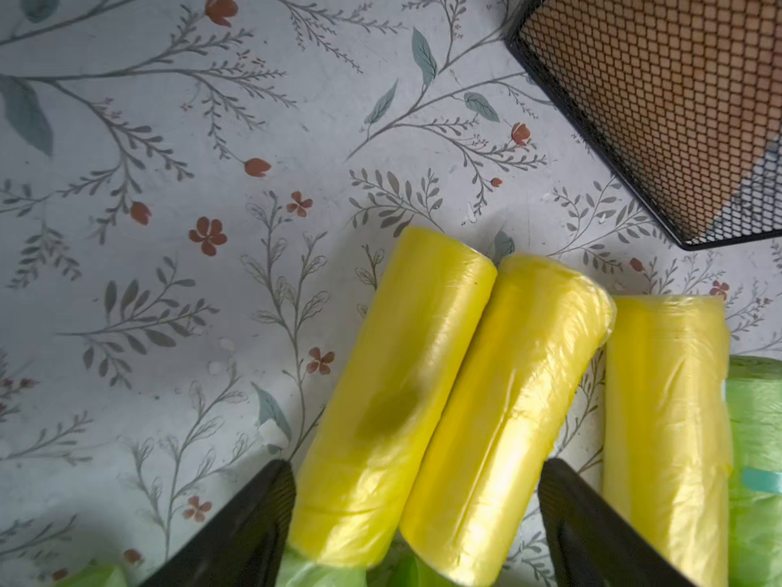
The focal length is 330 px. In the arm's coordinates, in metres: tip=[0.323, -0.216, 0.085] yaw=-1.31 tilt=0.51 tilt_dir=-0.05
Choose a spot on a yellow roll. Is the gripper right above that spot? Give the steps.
Yellow roll: at (360, 465)
Spot straight below the gripper: (408, 424)
Error right in the image ≈ -0.019 m
Error up in the image ≈ -0.014 m
Image right, in the arm's axes = (cos(yaw), sin(yaw)) = (cos(-1.31), sin(-1.31)) = (0.258, -0.966)
Image up, in the arm's axes = (-sin(yaw), cos(yaw)) = (0.966, 0.258)
Move = error right × image right + error up × image up = -0.019 × (0.258, -0.966) + (-0.014) × (0.966, 0.258) = (-0.018, 0.015) m
New position = tip + move = (0.323, -0.216) + (-0.018, 0.015) = (0.305, -0.201) m
Distance to move = √((-0.018)² + 0.015²) = 0.023 m
Lined up (within 0.02 m)? 0.023 ≥ 0.02, so no
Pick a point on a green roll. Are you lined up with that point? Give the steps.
Green roll: at (774, 534)
Spot straight below the gripper: (408, 424)
Error right in the image ≈ 0.179 m
Error up in the image ≈ -0.060 m
Image right, in the arm's axes = (cos(yaw), sin(yaw)) = (cos(-1.31), sin(-1.31)) = (0.258, -0.966)
Image up, in the arm's axes = (-sin(yaw), cos(yaw)) = (0.966, 0.258)
Move = error right × image right + error up × image up = 0.179 × (0.258, -0.966) + (-0.060) × (0.966, 0.258) = (-0.012, -0.188) m
New position = tip + move = (0.323, -0.216) + (-0.012, -0.188) = (0.311, -0.404) m
Distance to move = √((-0.012)² + (-0.188)²) = 0.188 m
Lined up (within 0.02 m)? 0.188 ≥ 0.02, so no
